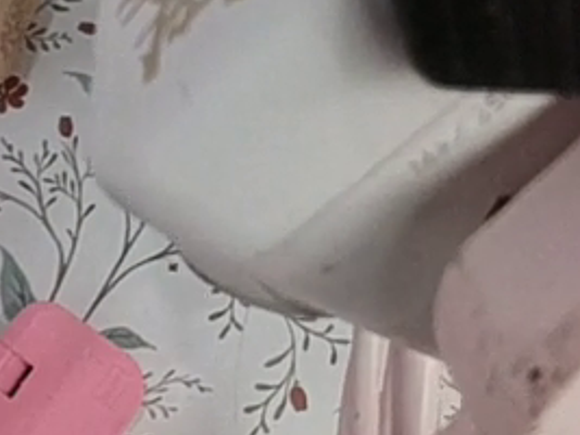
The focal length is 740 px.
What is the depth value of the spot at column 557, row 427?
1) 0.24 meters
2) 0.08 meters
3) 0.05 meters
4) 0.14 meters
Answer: 3
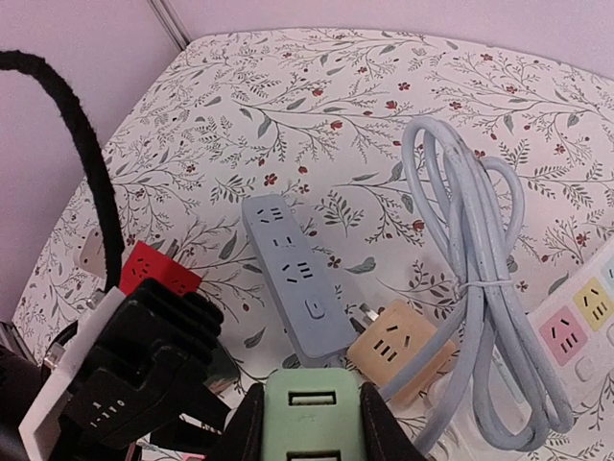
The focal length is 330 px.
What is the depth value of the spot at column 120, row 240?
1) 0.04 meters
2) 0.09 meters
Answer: 2
